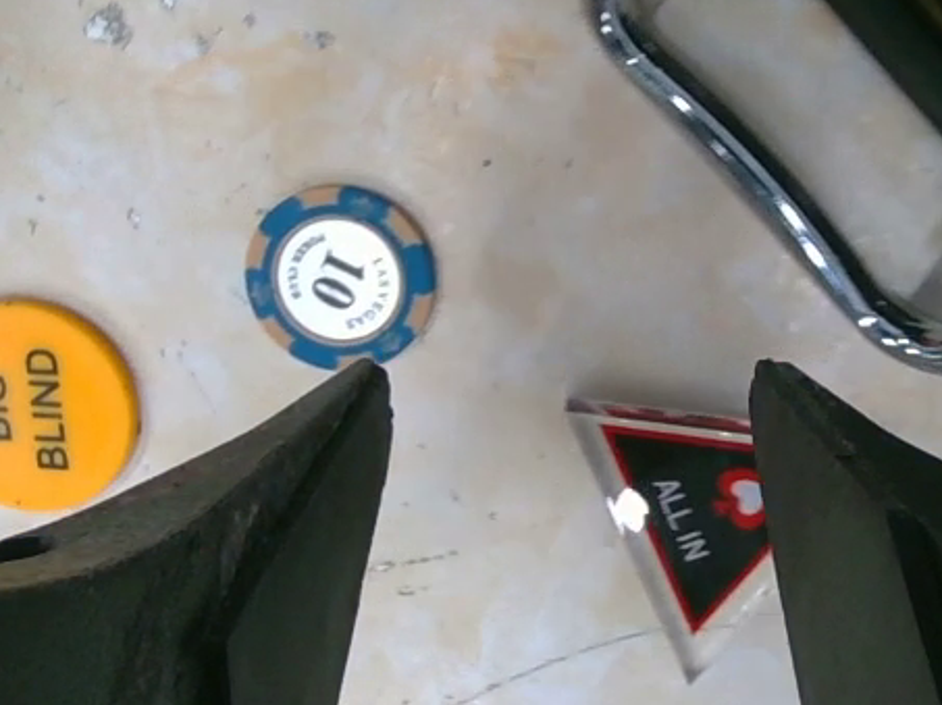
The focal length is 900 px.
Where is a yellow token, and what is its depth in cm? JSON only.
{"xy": [25, 398], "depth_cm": 19.5}
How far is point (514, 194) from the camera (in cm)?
18.6
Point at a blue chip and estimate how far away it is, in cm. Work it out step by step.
Position in the image: (337, 263)
Opposite edges: (246, 277), (435, 277)
Size in pixels = 435 - 246 = 189 px
Actual size: about 4.1 cm
Depth = focal length * actual size / size in pixels = 900 * 4.1 / 189 = 19.5 cm
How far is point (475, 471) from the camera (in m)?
0.200
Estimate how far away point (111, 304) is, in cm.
19.4
